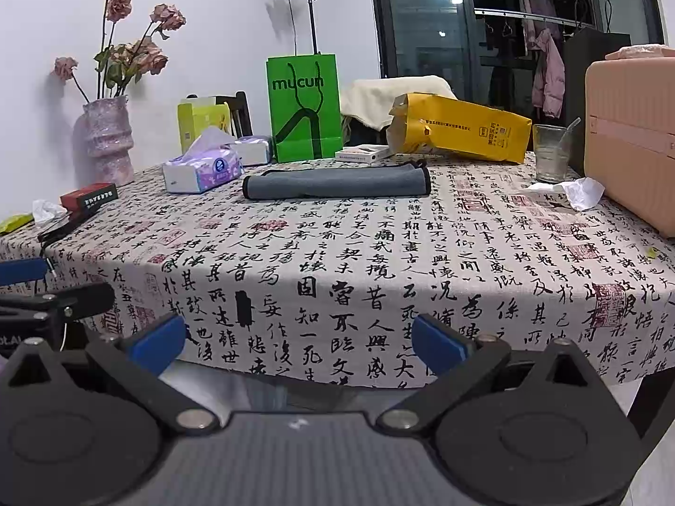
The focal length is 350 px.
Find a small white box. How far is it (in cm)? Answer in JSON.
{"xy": [368, 154], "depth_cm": 77.4}
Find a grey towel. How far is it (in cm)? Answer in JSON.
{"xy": [407, 180], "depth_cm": 50.2}
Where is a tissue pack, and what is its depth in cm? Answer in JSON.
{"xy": [213, 167], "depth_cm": 65.9}
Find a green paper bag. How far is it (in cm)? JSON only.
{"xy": [302, 84], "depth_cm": 81.1}
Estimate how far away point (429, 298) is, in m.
0.27
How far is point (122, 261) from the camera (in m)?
0.38
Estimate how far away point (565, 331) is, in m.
0.23
